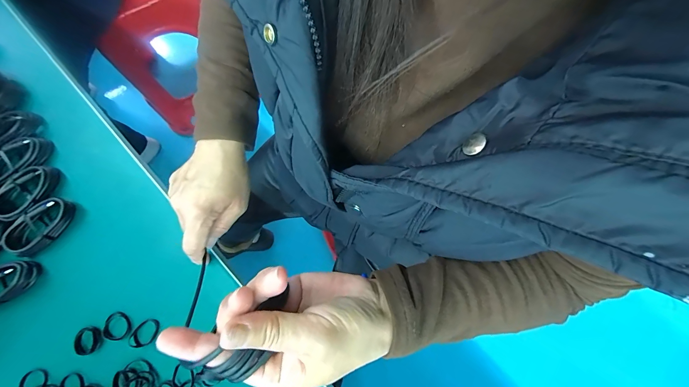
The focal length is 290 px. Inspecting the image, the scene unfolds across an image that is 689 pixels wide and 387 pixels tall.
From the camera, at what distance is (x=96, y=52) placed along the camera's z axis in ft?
2.449

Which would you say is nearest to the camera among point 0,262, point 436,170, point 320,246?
point 436,170

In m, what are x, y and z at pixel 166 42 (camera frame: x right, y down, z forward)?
(-0.698, -0.593, 1.154)

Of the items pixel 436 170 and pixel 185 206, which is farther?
pixel 185 206

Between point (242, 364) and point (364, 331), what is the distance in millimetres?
76

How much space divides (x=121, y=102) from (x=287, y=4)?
3.378ft

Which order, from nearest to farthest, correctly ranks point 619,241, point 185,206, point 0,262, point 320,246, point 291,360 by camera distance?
point 619,241, point 291,360, point 185,206, point 0,262, point 320,246

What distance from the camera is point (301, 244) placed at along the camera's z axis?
1.026 meters

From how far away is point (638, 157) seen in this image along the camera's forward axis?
7.9 centimetres

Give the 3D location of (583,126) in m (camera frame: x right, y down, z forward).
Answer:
(0.073, -0.020, 0.089)

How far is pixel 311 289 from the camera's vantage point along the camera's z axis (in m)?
0.217

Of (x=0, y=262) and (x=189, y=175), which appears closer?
(x=189, y=175)

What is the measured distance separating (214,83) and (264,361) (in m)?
0.258

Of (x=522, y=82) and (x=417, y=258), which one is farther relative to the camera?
(x=417, y=258)

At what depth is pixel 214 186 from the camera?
28.3 cm

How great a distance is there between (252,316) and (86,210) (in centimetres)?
31.6

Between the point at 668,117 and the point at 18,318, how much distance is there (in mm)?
525

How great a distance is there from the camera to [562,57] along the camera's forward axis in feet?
0.345

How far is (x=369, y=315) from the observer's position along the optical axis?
192 millimetres

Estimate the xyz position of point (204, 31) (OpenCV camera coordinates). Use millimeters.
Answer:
(-151, -174, 316)

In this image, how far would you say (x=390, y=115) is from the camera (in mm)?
184

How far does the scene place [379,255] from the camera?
0.404 metres

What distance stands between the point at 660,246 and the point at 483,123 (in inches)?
2.83
